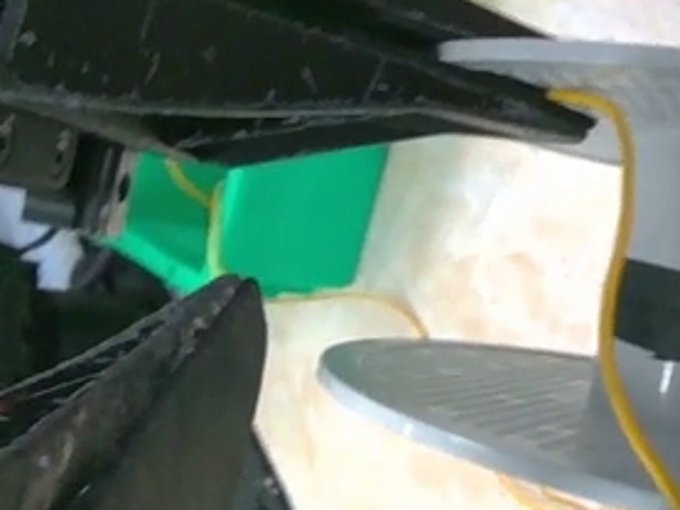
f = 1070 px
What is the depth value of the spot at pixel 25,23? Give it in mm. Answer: Around 130 mm.
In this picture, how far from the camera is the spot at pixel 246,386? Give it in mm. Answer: I'd say 146 mm.
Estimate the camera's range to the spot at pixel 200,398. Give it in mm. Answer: 126 mm, roughly.
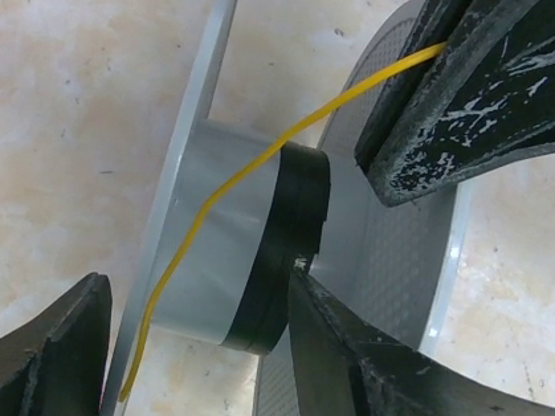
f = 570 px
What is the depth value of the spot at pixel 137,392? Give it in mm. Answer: Around 302 mm.
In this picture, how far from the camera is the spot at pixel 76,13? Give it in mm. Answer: I'd say 318 mm.
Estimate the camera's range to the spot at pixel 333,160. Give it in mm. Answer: 201 mm, roughly.
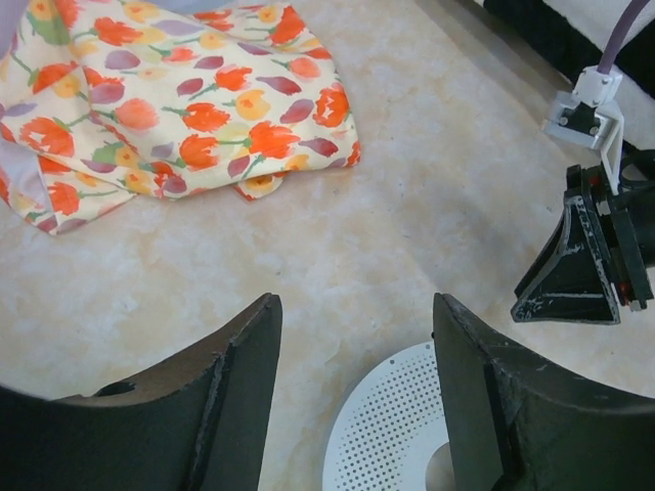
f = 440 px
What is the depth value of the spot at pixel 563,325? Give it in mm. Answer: Around 410 mm.
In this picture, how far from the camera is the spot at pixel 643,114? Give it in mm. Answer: I'd say 395 mm.
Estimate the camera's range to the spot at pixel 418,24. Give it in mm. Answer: 520 mm, roughly.
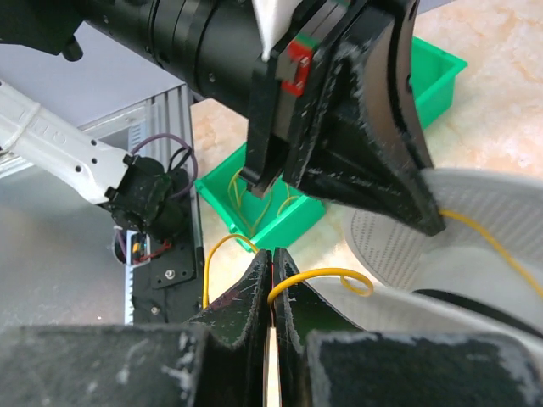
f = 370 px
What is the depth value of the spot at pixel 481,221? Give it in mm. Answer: Around 172 mm.
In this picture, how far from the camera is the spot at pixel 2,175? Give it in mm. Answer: I'd say 797 mm.
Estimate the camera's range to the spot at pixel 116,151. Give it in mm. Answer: 448 mm, roughly.
